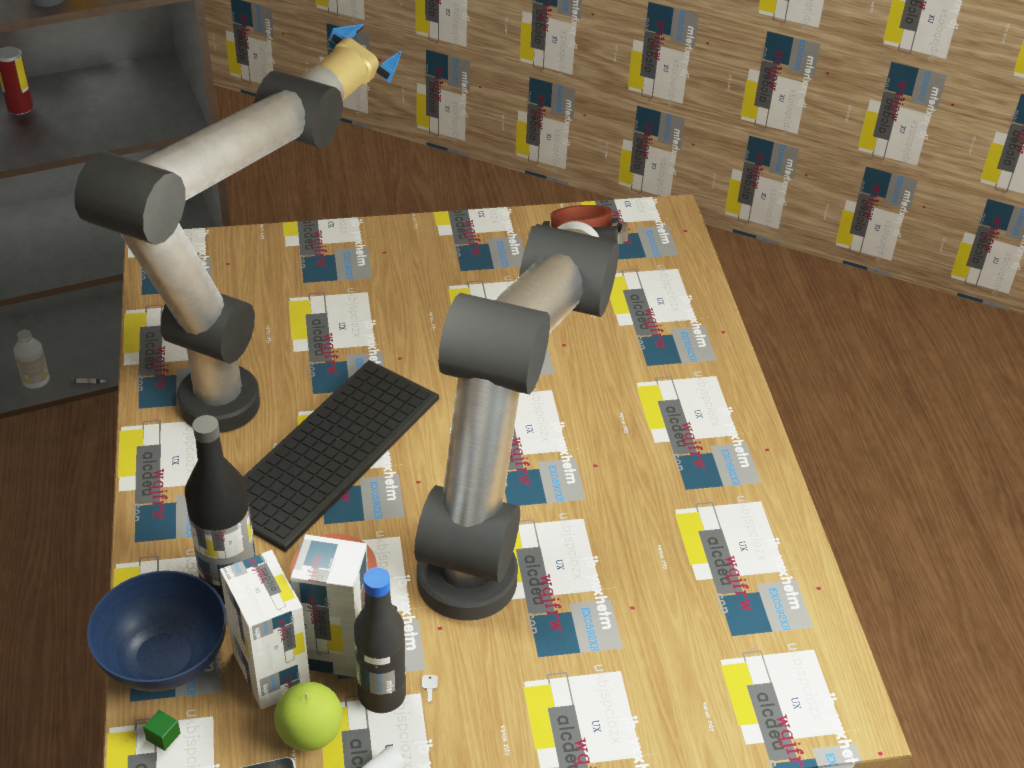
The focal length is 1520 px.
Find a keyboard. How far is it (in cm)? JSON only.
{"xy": [331, 451], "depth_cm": 216.2}
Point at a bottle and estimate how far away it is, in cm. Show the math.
Location: (217, 507)
Opposite edges: (188, 514), (248, 504)
Span in the image = √((248 - 188)² + (514 - 504)²) = 61 px
True span ≈ 7.4 cm
Depth = focal length · true span / span in the image = 1520 · 7.4 / 61 = 184.4 cm
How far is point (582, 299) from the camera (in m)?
1.973
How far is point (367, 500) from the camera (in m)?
2.120
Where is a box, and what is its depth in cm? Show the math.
Location: (330, 600)
Opposite edges: (300, 602), (361, 609)
Span in the image = √((361 - 300)² + (609 - 602)²) = 61 px
True span ≈ 7.3 cm
Depth = focal length · true span / span in the image = 1520 · 7.3 / 61 = 181.9 cm
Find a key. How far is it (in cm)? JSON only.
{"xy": [429, 685], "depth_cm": 190.1}
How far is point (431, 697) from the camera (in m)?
1.889
